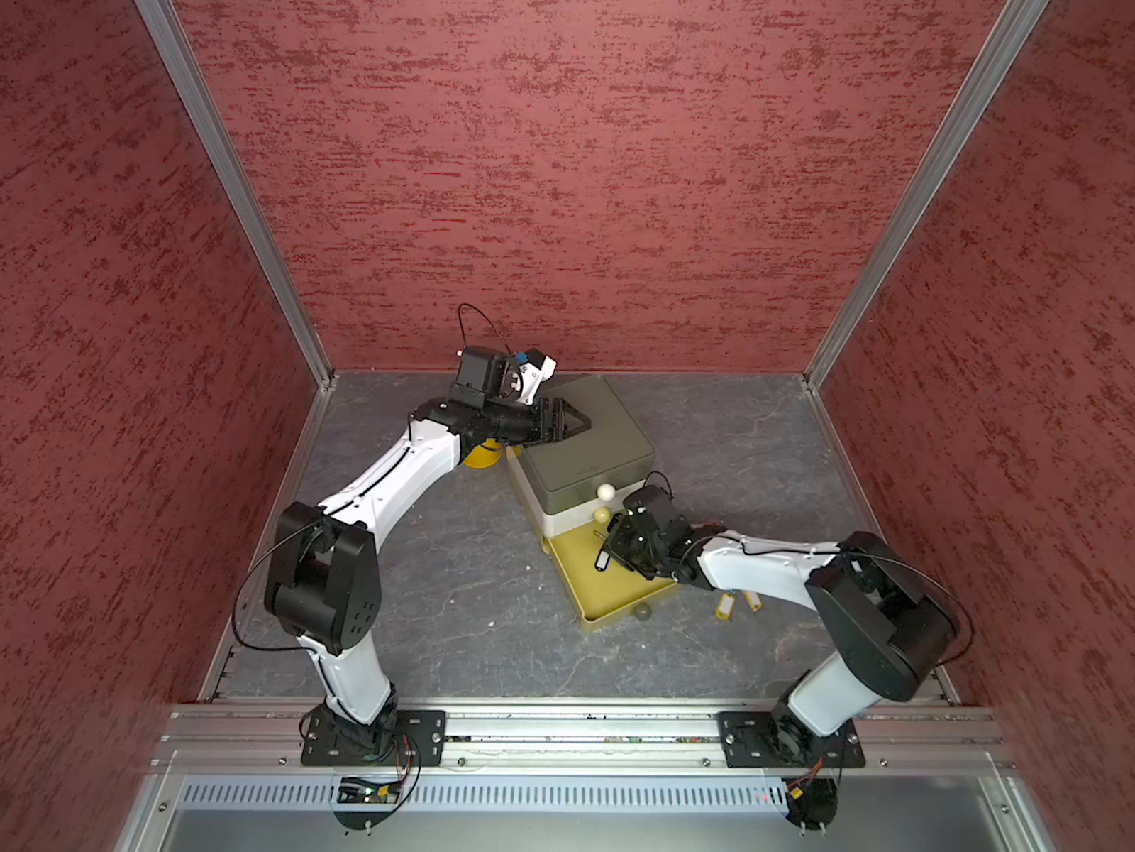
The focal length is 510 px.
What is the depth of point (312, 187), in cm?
91.9
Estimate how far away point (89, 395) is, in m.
0.629
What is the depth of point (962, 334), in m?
0.837
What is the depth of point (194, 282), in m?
0.816
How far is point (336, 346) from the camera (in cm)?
121.2
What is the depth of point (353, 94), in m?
0.801
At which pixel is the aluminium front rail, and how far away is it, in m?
(191, 739), 0.767 m
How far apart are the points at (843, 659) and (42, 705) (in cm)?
86.0
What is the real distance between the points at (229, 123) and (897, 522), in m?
1.376
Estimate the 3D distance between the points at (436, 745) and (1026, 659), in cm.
84.9
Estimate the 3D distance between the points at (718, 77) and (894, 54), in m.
0.258
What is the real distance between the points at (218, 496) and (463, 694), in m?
0.534
